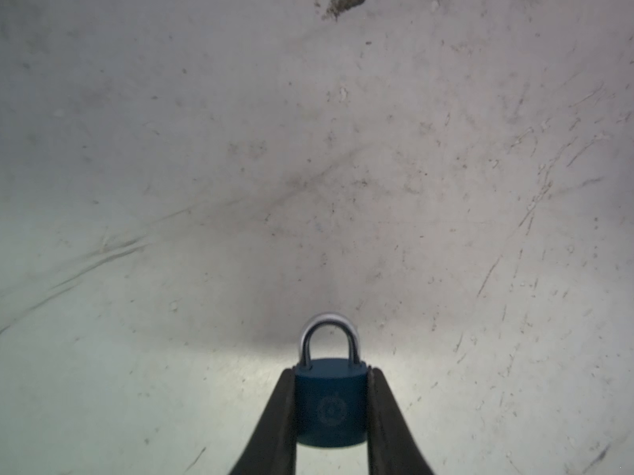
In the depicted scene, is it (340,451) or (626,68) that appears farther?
(626,68)

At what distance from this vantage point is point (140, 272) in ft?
0.39

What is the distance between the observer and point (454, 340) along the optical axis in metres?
0.13

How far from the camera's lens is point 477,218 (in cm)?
12.1

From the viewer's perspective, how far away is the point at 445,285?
0.12 m

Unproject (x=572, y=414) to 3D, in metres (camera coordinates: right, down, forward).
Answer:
(0.134, 0.087, 0.132)

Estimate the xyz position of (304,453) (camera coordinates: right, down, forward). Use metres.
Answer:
(-0.003, 0.046, 0.062)

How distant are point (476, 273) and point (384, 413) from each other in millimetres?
84

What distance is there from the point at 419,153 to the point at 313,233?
0.06 metres

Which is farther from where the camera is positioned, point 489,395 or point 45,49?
point 489,395

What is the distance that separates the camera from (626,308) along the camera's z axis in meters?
0.13

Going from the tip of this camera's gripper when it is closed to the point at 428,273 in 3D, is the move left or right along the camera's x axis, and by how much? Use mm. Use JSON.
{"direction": "right", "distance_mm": 47}

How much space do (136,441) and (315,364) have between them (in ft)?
0.31

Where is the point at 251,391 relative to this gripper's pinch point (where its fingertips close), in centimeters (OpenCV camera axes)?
(-3.5, 1.6, 3.0)

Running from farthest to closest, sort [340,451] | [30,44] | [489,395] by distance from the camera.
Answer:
[489,395]
[30,44]
[340,451]

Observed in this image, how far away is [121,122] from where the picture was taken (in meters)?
0.11

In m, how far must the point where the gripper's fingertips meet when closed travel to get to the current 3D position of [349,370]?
0.01

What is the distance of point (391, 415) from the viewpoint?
6.9 centimetres

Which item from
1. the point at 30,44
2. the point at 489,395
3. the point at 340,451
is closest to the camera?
the point at 340,451

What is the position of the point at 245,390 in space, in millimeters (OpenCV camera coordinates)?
(-32, 65, 124)

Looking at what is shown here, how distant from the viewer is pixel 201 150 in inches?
4.49

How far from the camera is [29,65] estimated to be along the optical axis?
0.11 metres

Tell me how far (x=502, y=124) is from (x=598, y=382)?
5.31 inches

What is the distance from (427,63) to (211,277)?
128 millimetres

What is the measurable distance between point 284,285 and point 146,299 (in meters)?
0.06

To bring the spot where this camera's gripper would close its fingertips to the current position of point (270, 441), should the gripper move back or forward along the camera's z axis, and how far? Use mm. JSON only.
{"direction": "back", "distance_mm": 34}
